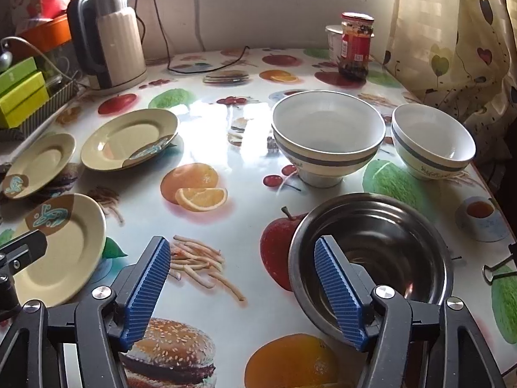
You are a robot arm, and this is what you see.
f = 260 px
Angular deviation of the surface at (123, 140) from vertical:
88°
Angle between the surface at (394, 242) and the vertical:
42°
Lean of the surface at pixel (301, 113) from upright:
49°
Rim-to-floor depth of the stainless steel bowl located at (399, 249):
3.6 cm
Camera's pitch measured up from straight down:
43°
